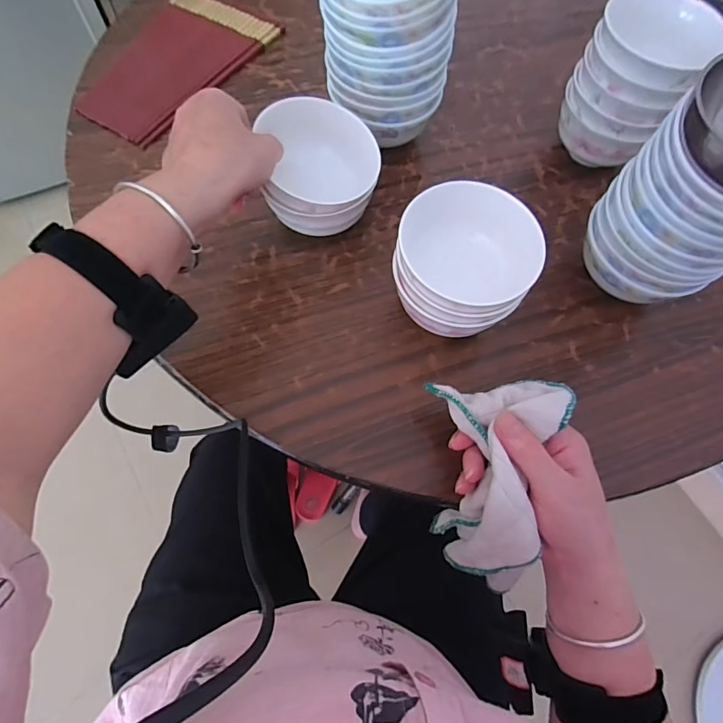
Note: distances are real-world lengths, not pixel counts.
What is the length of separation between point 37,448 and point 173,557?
327 millimetres

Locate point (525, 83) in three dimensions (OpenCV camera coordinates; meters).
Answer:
(0.199, -0.334, 0.533)

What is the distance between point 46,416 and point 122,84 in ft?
1.438

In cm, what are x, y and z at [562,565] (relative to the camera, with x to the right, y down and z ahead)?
(13.7, 14.0, 29.0)

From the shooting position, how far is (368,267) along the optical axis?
1.363ft

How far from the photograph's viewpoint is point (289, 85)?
514mm

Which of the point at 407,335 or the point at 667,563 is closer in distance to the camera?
the point at 407,335

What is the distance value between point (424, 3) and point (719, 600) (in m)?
1.422

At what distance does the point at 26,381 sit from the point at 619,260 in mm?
409

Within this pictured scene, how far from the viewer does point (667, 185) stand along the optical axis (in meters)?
0.294

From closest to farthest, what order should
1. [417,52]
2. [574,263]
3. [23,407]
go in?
[23,407], [417,52], [574,263]

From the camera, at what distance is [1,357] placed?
0.712 feet

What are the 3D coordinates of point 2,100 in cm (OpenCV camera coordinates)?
(-88.6, -64.3, 112.1)

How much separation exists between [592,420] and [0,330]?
0.416 meters

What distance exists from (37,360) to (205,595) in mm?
370

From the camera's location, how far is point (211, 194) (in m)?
0.292

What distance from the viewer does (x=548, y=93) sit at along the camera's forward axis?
0.521 meters

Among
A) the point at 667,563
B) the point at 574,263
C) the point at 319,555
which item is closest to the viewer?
the point at 574,263

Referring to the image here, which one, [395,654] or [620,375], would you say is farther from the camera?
[620,375]

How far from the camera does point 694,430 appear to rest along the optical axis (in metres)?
0.366

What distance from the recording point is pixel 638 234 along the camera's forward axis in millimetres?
328

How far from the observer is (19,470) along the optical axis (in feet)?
0.747
